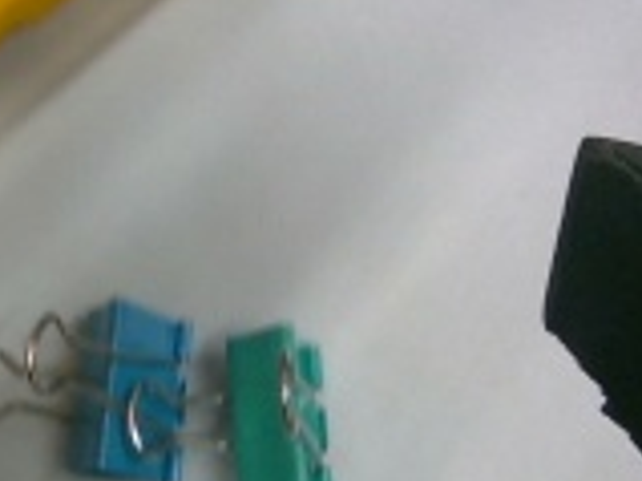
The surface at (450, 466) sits 0.25 m from the camera.
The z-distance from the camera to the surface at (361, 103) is 0.28 m.
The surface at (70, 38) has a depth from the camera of 0.26 m.
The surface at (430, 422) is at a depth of 0.25 m.
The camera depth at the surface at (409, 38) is 0.29 m.
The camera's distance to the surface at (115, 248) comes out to 0.24 m.
